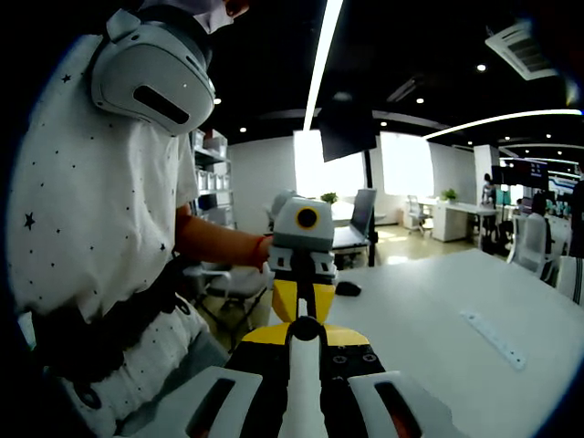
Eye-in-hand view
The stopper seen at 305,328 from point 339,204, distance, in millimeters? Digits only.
3823

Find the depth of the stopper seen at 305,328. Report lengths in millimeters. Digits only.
104

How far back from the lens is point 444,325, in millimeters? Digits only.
378

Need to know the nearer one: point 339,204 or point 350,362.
point 350,362

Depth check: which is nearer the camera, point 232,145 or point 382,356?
point 382,356

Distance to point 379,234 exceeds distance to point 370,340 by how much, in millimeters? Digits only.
3642

